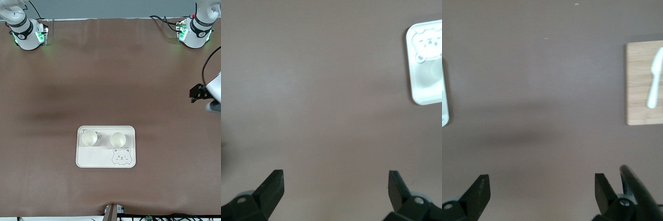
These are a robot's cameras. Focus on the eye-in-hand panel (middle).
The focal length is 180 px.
Q: how much to nudge the hand left or right for the tray @ (428, 90)
No need to be exact.
A: right by 24 centimetres
Q: In gripper-forward terms, how far away is the tray @ (428, 90) from the tips? No need to be exact.
A: roughly 36 centimetres
Q: up or down, end-effector frame, gripper line to the tray @ (428, 90), how far
No need to be exact.
A: up by 10 centimetres
